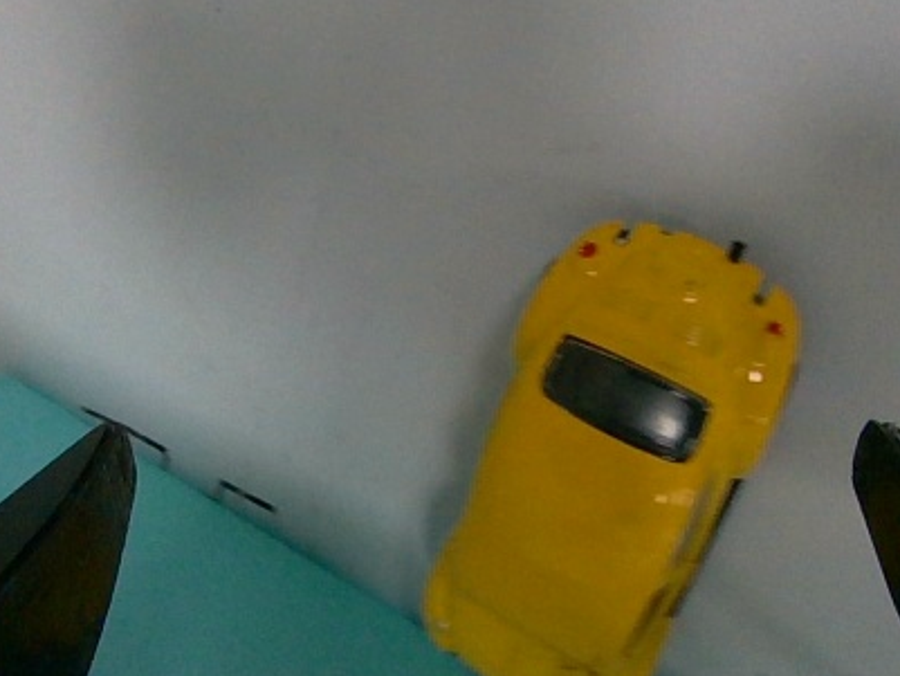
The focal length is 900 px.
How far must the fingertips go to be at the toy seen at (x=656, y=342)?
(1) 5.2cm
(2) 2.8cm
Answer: 1
